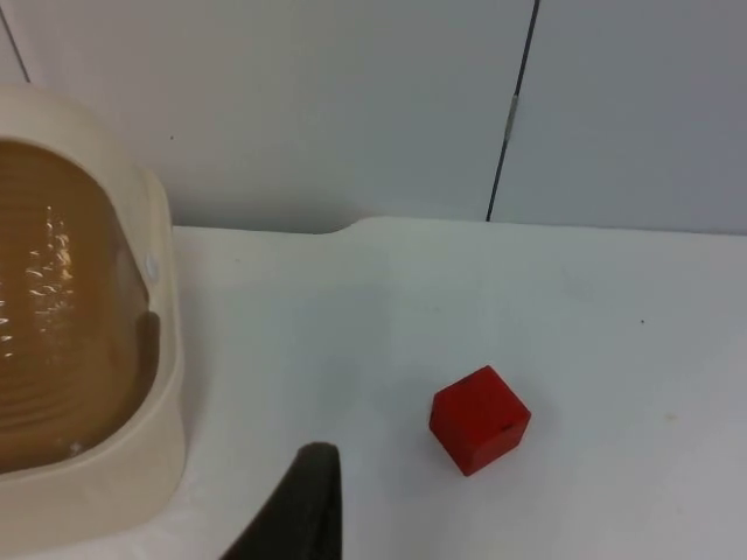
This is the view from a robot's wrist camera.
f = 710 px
* **sensor-to-red block distance:** 0.503 m
* **the red block aperture needed:** 0.068 m
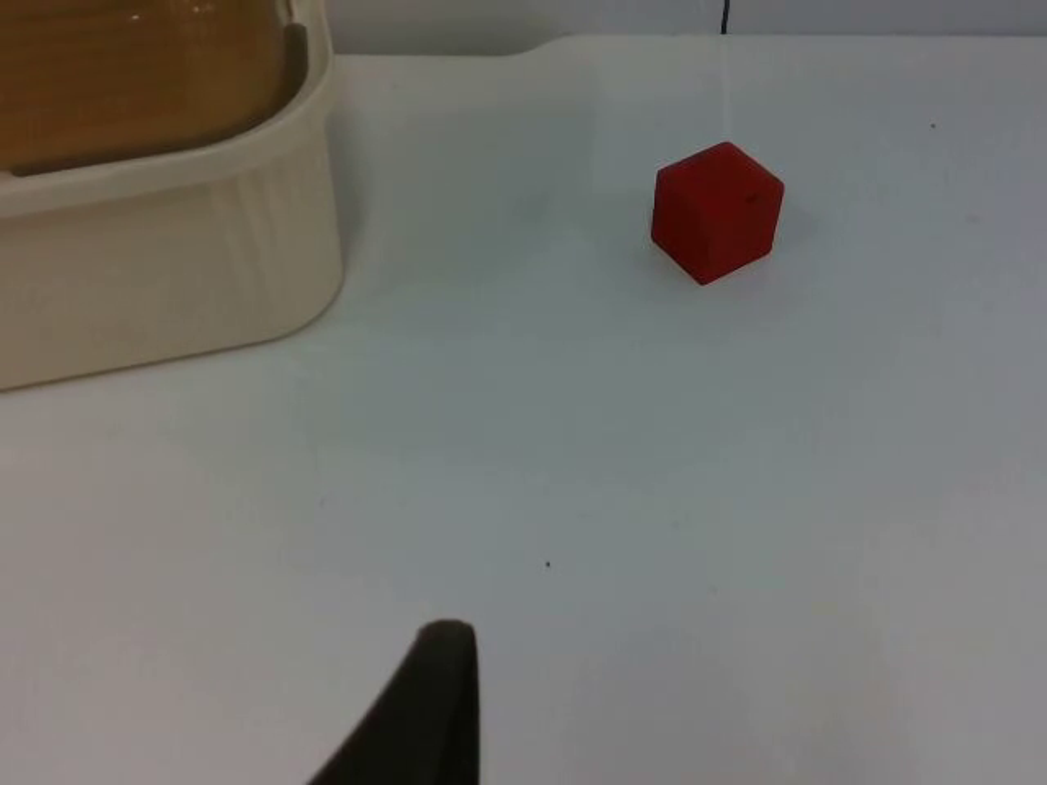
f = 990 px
* **sensor-to-red block distance:** 0.539 m
